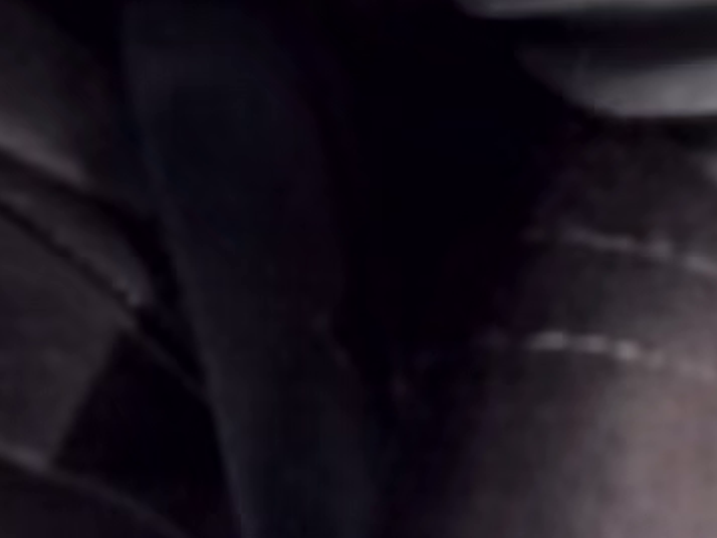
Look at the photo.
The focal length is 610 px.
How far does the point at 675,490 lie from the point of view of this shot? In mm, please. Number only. 68
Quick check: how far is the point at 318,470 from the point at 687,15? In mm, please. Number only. 66
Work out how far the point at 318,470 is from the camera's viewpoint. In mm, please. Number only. 64
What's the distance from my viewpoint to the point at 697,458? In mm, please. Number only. 61
